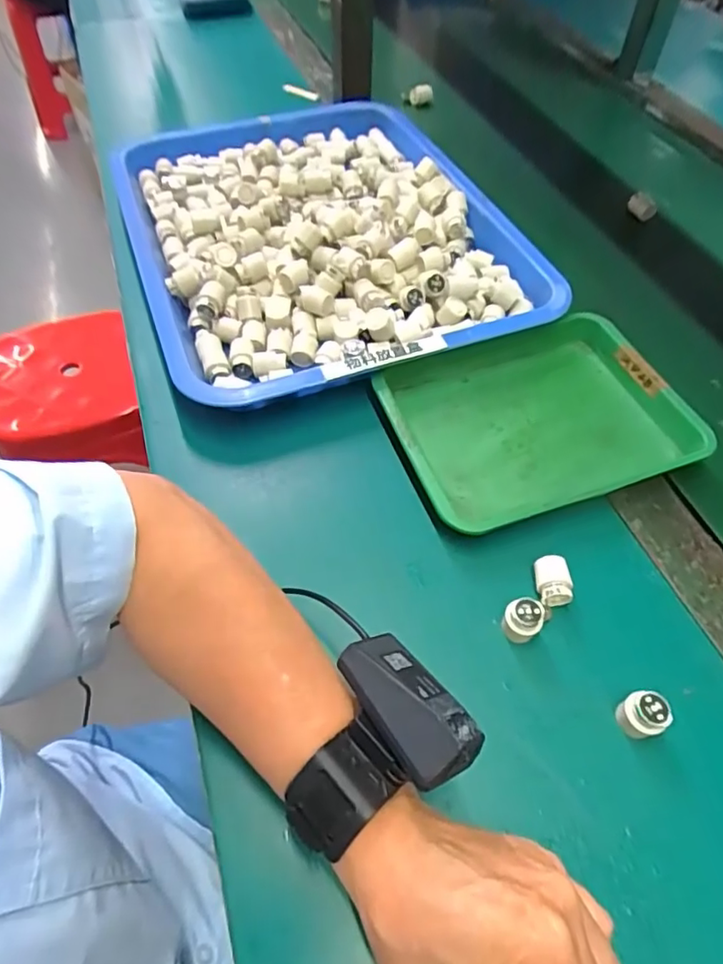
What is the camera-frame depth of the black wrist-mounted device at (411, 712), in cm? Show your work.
Edge pixels: (360, 640), (459, 774)
Real span across the line of sight: about 7.4 cm
Span in the image = sqrt((459 - 360)^2 + (774 - 640)^2) = 167 px
Focal length: about 550 px
Distance from the camera = focal length * real span / span in the image = 550 * 7.4 / 167 = 24.4 cm
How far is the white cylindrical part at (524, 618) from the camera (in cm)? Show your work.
Edge pixels: (523, 597), (523, 644)
Real span across the line of sight: about 2.8 cm
Span in the image = 644 - 597 = 47 px
Distance from the camera = focal length * real span / span in the image = 550 * 2.8 / 47 = 32.8 cm
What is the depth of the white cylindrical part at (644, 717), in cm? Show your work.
Edge pixels: (615, 715), (673, 715)
Real span across the line of sight: about 3.2 cm
Span in the image = 673 - 615 = 58 px
Distance from the camera = focal length * real span / span in the image = 550 * 3.2 / 58 = 30.3 cm
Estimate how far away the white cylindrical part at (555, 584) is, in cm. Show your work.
Edge pixels: (552, 554), (552, 608)
Real span across the line of sight: about 3.4 cm
Span in the image = 608 - 554 = 54 px
Distance from the camera = focal length * real span / span in the image = 550 * 3.4 / 54 = 34.6 cm
